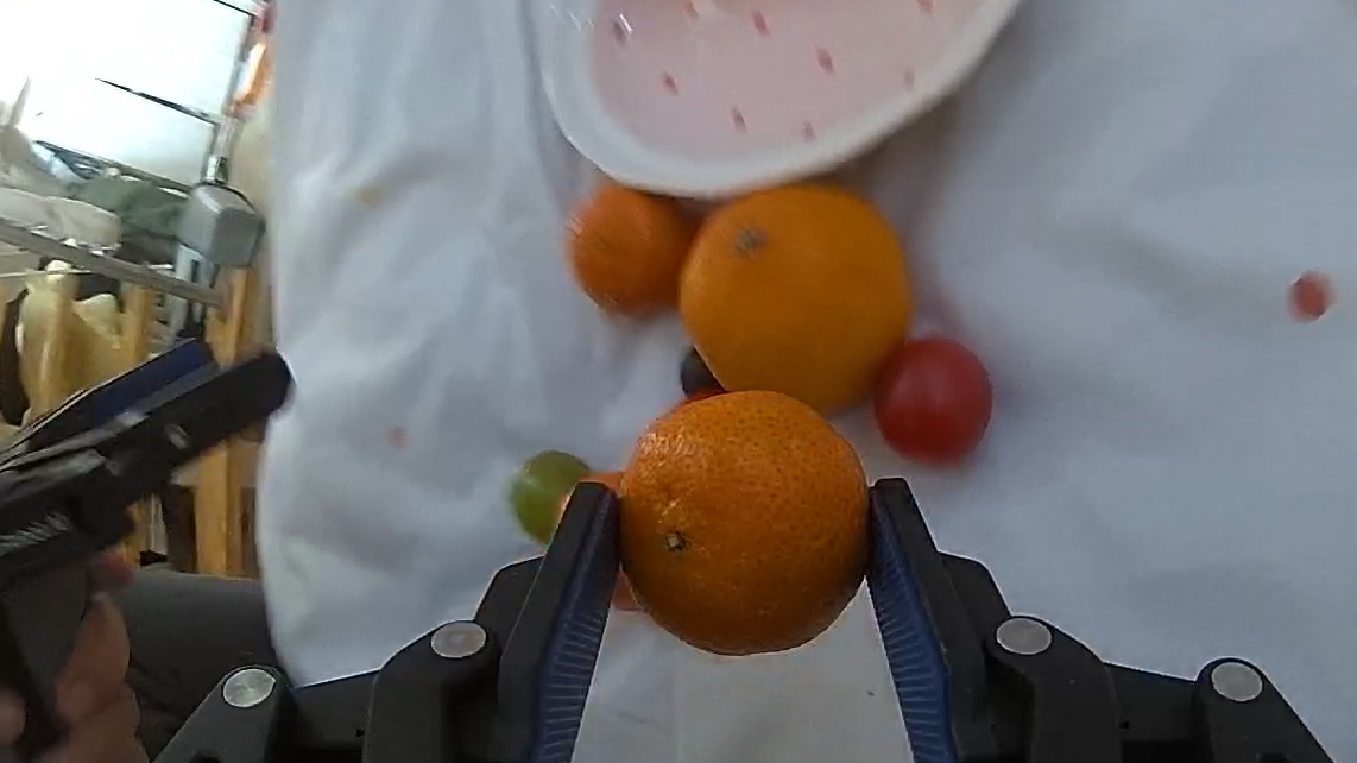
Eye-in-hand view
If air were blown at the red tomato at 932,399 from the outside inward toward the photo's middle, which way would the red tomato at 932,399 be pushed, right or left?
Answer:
left
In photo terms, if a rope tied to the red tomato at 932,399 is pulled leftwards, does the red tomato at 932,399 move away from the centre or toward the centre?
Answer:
toward the centre
